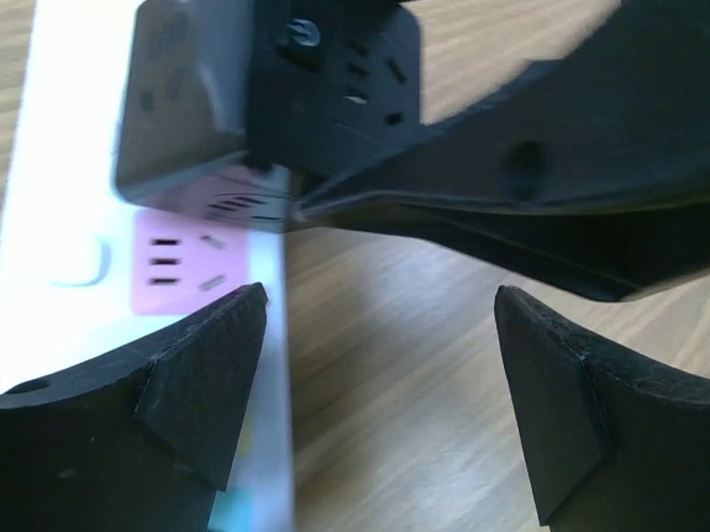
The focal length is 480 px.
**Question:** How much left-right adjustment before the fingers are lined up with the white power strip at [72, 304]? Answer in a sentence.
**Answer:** The sideways correction needed to align the end effector with the white power strip at [72, 304] is 8.5 cm to the left.

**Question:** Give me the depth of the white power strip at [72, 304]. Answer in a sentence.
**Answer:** The white power strip at [72, 304] appears at a camera distance of 13.3 cm.

